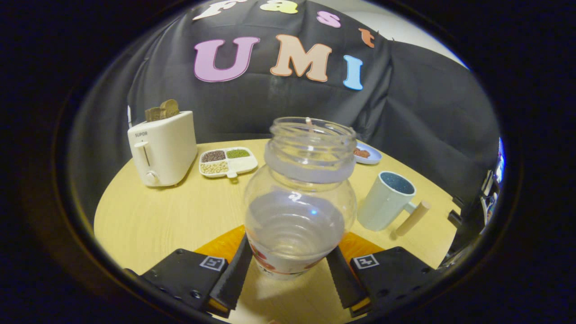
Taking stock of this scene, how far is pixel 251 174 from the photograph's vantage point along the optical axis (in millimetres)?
343

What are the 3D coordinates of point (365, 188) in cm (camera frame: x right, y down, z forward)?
(19.4, 6.3, 35.8)

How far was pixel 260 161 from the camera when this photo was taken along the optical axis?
16.01 inches

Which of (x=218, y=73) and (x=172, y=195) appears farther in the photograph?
(x=218, y=73)

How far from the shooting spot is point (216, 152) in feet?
1.276

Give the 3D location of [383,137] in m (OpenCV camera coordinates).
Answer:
(0.682, -0.262, 0.941)

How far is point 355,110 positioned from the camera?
818mm

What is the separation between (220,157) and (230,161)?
3.7 centimetres

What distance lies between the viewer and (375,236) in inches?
8.41

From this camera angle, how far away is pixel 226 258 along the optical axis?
0.255ft

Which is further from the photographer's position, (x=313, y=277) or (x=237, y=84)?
(x=237, y=84)

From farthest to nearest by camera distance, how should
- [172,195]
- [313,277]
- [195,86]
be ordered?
1. [195,86]
2. [172,195]
3. [313,277]

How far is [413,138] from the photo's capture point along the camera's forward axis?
0.740 m

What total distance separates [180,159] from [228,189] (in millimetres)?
140

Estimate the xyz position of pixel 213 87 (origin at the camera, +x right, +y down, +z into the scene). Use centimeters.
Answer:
(-34.9, -40.4, 49.0)

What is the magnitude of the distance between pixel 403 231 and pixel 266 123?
2.334ft

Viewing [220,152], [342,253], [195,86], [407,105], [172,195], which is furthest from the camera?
[407,105]

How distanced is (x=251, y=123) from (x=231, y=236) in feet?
2.126

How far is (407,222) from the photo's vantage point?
178 mm

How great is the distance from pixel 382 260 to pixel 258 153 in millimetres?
446

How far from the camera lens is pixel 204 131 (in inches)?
23.14

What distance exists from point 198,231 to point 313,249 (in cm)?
20.3

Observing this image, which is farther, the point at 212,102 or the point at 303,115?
the point at 303,115
